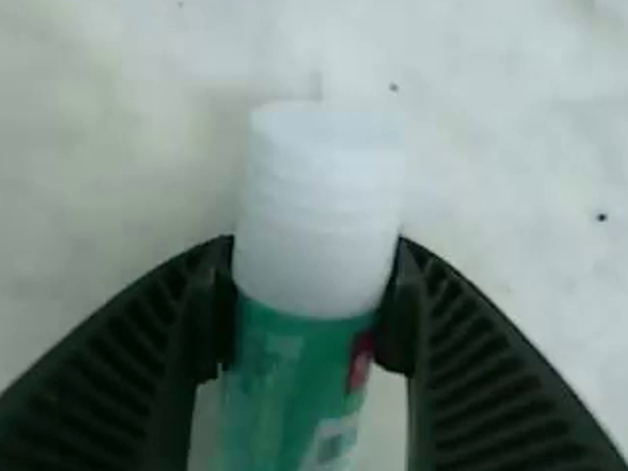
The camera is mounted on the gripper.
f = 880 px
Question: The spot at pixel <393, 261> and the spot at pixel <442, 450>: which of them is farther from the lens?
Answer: The spot at pixel <393, 261> is the farther one.

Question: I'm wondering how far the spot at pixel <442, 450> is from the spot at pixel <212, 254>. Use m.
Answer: Best guess: 0.049 m.

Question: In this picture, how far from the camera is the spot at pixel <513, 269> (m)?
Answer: Approximately 0.136 m.

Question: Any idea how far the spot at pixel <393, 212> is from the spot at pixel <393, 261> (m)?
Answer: Looks like 0.009 m.

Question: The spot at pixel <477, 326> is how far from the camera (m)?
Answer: It's 0.111 m away.

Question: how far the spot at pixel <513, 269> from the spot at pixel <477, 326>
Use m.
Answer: Close to 0.027 m.

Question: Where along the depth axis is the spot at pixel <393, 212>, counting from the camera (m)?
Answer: 0.124 m, roughly.

